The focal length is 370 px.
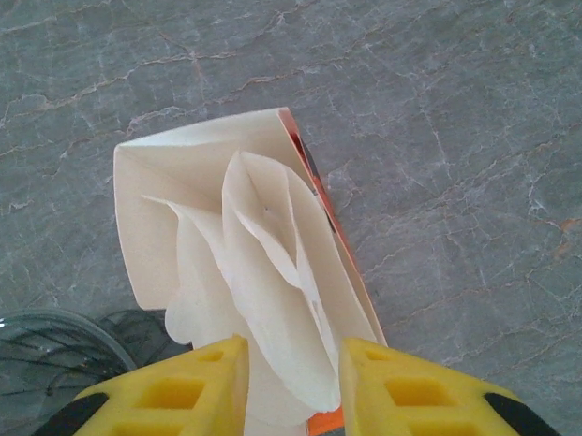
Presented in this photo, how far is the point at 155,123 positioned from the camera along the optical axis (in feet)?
0.82

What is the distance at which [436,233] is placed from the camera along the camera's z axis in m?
0.22

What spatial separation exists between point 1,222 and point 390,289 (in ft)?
0.84

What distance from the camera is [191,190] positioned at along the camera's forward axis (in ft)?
0.38

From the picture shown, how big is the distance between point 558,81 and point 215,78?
9.00 inches

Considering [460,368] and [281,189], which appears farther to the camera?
[460,368]

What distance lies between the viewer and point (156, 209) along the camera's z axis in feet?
0.35

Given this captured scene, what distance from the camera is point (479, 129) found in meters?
0.23

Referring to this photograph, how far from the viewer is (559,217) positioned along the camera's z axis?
0.22 m

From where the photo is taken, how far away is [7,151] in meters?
0.25

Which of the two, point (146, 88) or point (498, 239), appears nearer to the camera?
point (498, 239)

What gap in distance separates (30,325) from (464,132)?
254 millimetres

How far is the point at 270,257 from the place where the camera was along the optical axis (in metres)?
0.10

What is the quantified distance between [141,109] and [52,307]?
0.14 metres

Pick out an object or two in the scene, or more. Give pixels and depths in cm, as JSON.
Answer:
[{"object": "coffee filter", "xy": [272, 276], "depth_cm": 10.8}]

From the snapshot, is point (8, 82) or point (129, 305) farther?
point (8, 82)

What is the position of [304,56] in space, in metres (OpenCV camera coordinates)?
(0.009, -0.112, 0.253)

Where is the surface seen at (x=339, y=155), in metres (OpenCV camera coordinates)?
(0.031, -0.040, 0.236)
